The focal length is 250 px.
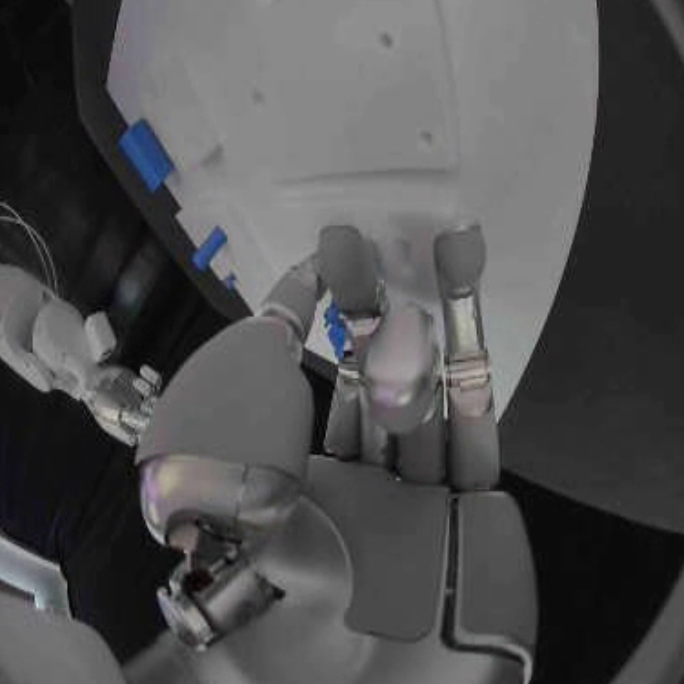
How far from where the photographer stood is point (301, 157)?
0.103 m

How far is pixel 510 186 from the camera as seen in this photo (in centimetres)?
7.4

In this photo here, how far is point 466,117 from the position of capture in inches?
2.61

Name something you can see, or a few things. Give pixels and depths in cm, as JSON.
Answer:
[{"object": "board", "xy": [424, 62], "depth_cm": 5.4}]

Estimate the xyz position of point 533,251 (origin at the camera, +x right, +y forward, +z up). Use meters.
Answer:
(0.082, 0.086, 0.029)

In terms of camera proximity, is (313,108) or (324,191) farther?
(324,191)

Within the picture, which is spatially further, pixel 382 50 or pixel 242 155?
pixel 242 155

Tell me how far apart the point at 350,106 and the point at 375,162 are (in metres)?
0.021

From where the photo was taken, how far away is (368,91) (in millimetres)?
69

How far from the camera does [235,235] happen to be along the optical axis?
0.196 meters

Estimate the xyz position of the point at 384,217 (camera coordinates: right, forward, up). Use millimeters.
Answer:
(21, 112, 47)

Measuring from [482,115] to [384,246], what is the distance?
0.070m

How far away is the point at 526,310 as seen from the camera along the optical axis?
109mm

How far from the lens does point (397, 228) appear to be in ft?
0.369

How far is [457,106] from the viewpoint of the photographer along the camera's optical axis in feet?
0.213

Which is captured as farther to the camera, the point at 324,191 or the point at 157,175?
the point at 157,175

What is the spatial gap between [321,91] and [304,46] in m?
0.016
